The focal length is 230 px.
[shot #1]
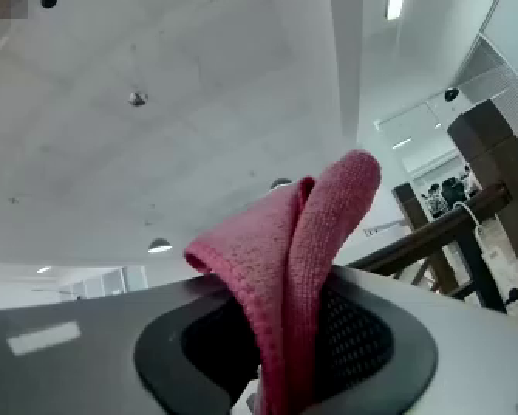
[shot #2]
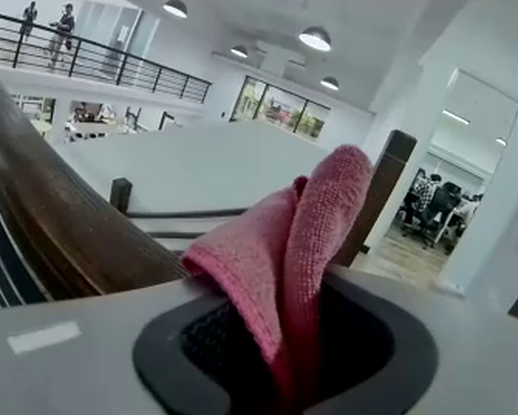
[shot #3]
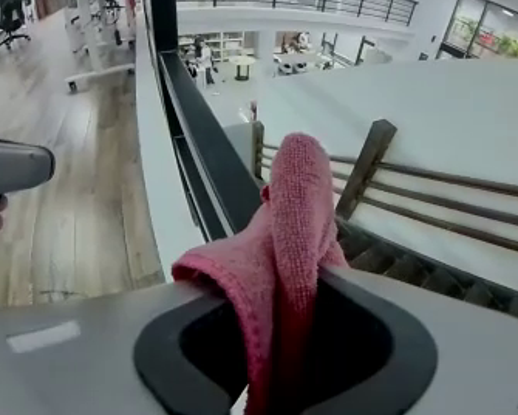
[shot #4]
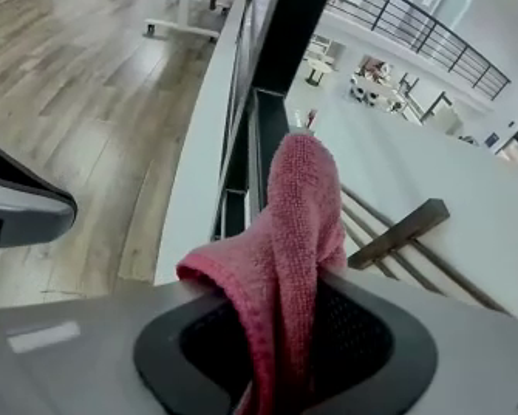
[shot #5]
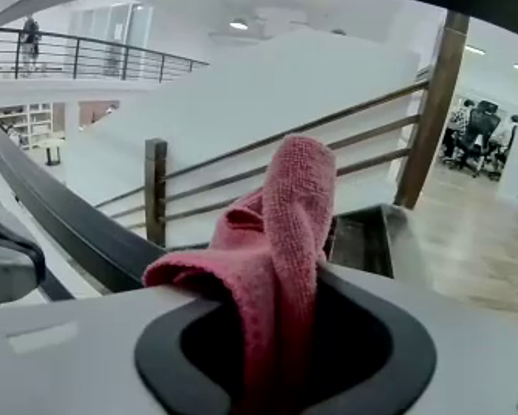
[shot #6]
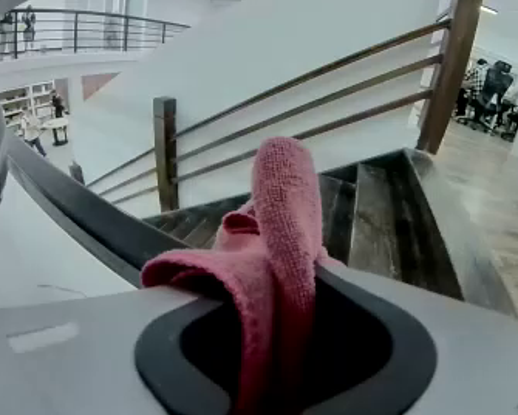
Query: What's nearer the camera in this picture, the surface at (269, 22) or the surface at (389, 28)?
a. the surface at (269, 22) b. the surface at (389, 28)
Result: b
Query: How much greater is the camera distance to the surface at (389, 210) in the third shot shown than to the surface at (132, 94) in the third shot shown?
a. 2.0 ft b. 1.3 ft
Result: b
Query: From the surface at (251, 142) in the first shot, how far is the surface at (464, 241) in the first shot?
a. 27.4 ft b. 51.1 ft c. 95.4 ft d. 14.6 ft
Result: d
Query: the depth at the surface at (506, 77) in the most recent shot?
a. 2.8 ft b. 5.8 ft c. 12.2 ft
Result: b
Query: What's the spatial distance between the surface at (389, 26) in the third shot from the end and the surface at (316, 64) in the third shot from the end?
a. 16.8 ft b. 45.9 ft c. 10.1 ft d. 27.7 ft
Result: c
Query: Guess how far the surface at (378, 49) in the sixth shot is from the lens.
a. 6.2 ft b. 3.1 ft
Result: b
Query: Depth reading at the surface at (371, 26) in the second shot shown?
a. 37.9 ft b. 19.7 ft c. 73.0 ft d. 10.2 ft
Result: d
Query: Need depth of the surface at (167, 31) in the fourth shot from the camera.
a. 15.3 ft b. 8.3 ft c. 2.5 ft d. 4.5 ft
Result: d
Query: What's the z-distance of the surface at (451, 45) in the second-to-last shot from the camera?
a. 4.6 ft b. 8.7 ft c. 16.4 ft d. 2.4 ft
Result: d
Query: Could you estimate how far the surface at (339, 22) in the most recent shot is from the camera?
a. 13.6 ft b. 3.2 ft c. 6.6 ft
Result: b
